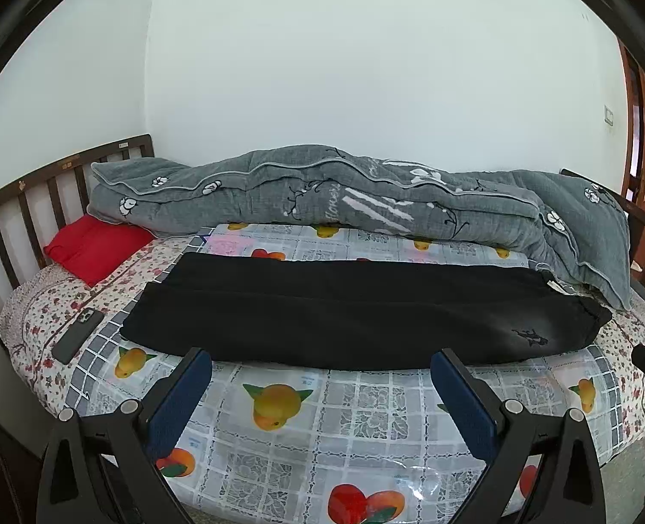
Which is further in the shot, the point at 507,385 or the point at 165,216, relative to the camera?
the point at 165,216

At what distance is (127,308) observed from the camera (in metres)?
0.42

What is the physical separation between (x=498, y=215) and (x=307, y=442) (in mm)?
657

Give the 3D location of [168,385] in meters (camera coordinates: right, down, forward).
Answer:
(-0.056, 0.044, 0.076)

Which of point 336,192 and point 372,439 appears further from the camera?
point 336,192

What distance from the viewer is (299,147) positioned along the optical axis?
71.0 cm

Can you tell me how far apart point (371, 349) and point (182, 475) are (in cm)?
29.7

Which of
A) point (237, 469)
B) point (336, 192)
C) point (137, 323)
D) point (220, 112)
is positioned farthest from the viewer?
point (220, 112)

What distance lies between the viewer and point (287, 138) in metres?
0.89

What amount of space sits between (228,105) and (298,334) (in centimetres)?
92.3

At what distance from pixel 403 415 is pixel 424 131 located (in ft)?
2.82

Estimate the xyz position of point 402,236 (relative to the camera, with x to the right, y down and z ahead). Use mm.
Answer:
(205, -65, 653)

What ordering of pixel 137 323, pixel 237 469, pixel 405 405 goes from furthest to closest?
pixel 137 323 > pixel 405 405 > pixel 237 469

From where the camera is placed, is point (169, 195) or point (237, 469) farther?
point (169, 195)

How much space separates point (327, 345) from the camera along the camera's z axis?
1.143ft

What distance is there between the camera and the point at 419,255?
61.0 cm

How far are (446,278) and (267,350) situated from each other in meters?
0.40

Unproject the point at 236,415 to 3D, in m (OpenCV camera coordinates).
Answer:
(-0.103, 0.180, 0.263)

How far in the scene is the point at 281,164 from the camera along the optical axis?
2.288 ft

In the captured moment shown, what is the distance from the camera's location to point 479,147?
761 mm

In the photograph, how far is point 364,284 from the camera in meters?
0.51

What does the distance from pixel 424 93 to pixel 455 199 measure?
438 mm

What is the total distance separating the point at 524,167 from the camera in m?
0.74
